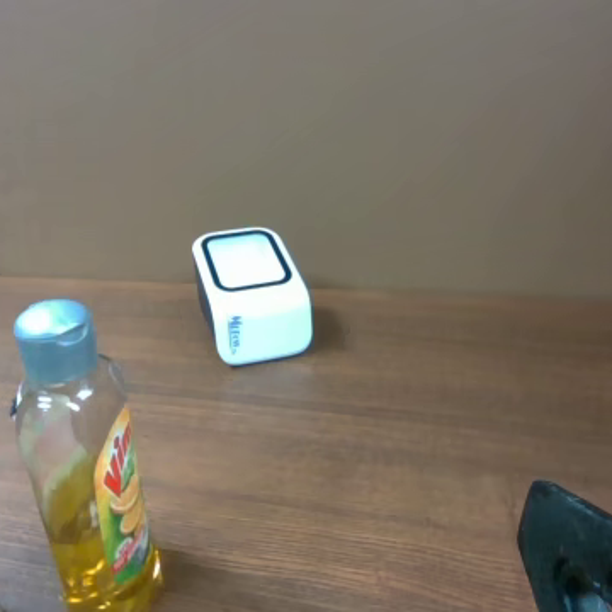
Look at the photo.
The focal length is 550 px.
[INFO] the bottle left or right of hand: left
[INFO] forward reach from fingertips to the white barcode scanner: 14.6 inches
[INFO] TCP approach offset of the bottle: 4.5 inches
